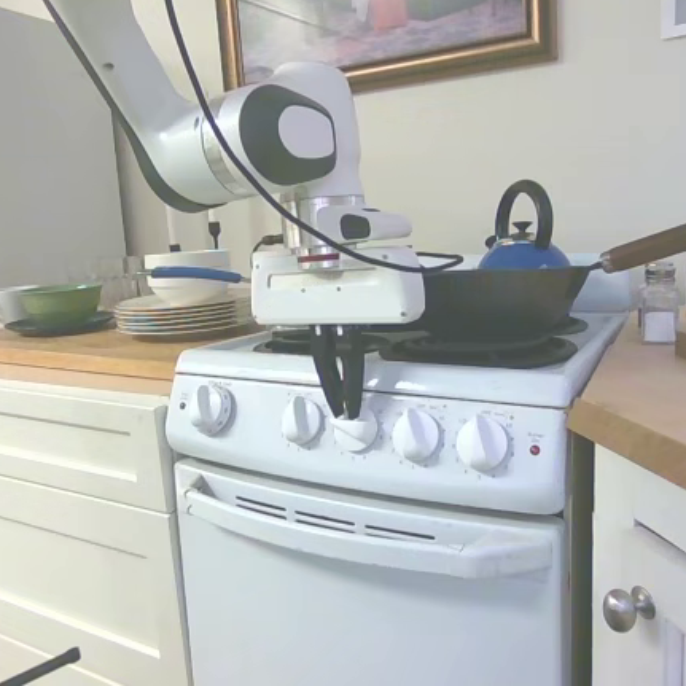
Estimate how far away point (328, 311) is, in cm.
63.2
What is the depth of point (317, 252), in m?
0.617
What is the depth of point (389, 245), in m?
0.583
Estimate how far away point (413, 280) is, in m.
0.591
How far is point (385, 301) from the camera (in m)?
0.594
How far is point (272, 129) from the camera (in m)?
0.515
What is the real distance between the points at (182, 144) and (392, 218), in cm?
19.9
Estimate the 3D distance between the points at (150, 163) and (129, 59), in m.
0.089
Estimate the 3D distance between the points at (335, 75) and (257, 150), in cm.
14.4
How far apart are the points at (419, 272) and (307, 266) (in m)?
0.117
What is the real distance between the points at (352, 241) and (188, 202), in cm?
16.0
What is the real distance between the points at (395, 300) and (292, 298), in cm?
12.6
